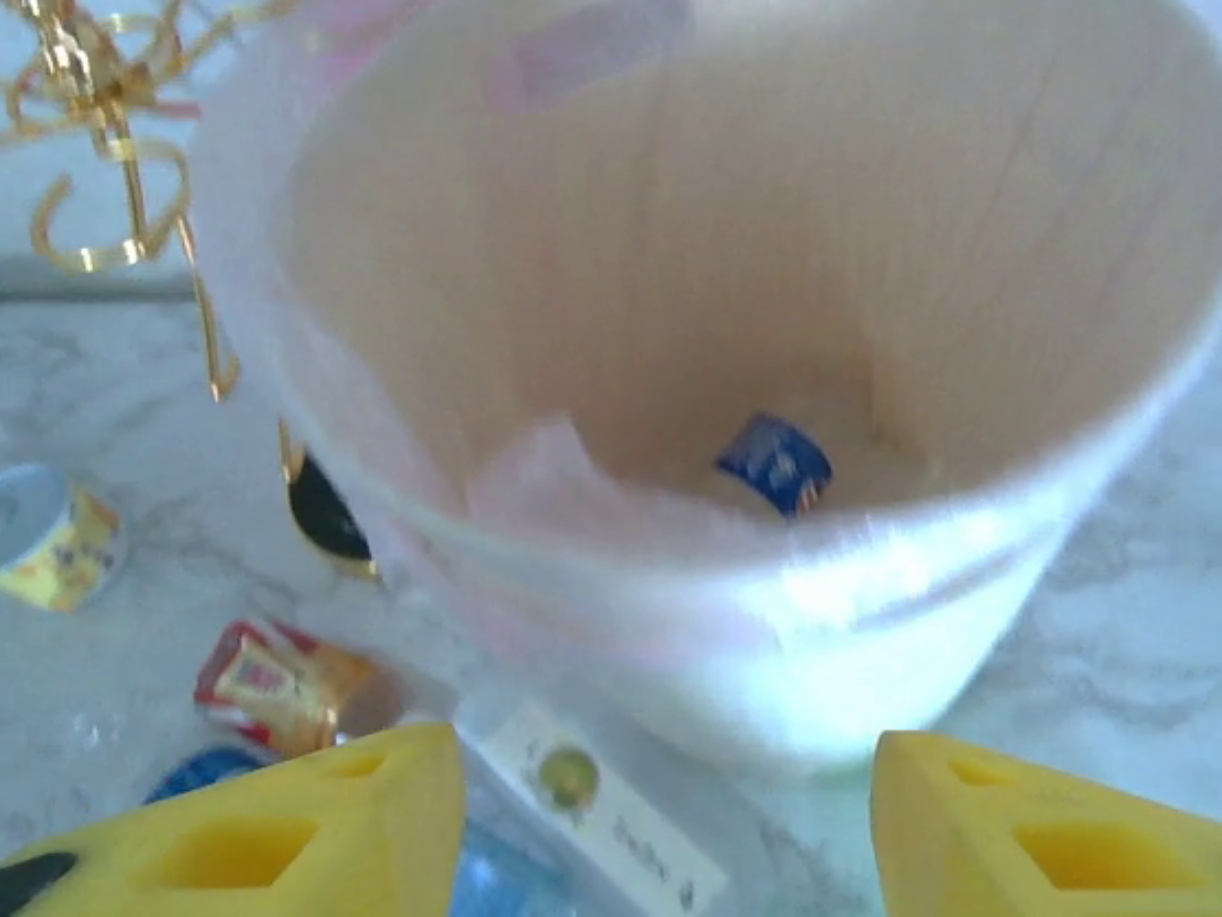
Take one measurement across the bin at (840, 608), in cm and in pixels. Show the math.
Actual size: about 22.1 cm
Edges: (238, 336), (1218, 336)
Apparent size = 1218 - 238 = 980 px
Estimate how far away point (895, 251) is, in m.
0.390
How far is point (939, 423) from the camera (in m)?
0.433
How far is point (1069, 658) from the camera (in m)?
0.429
